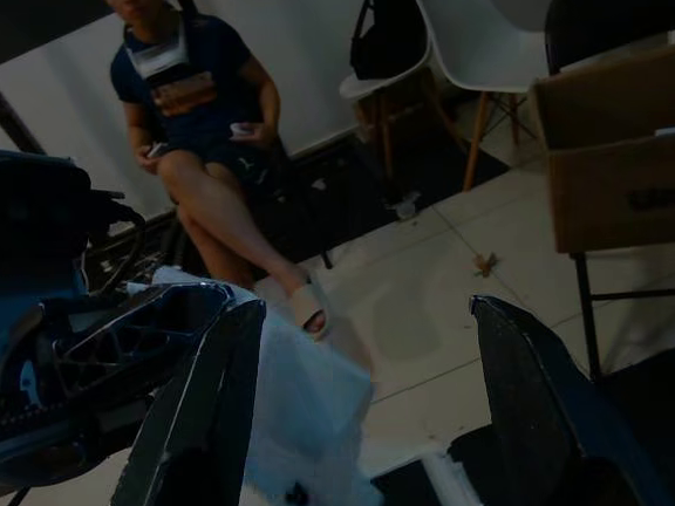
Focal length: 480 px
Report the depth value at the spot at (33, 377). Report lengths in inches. Approximately 5.6in
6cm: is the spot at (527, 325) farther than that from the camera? Yes
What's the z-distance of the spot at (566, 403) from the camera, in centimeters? Approximately 7.1cm
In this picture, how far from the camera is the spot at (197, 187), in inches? Approximately 43.4in
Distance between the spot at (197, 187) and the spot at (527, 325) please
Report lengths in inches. Approximately 43.0in
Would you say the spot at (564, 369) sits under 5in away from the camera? Yes
